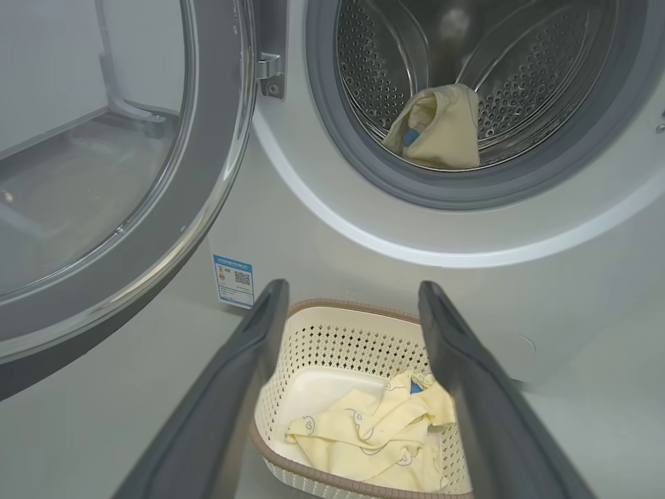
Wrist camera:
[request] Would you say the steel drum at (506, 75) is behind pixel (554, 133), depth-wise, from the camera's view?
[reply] yes
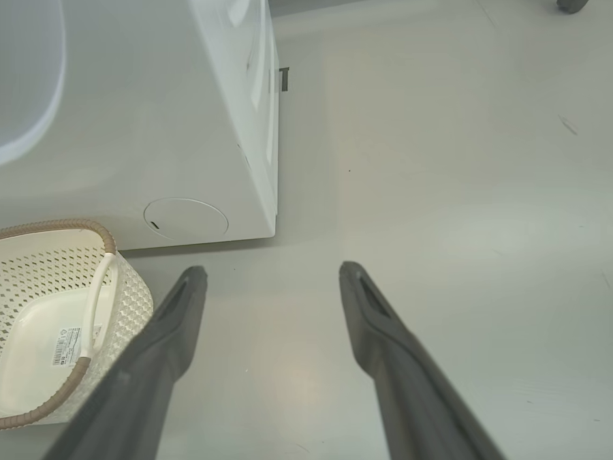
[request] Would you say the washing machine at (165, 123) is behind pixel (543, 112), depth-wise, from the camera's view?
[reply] no
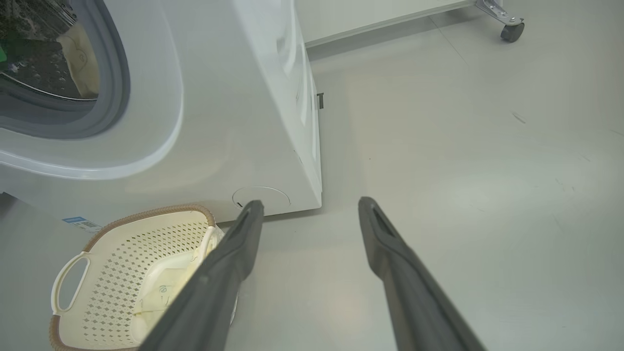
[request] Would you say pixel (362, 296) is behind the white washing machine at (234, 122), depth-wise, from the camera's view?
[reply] yes
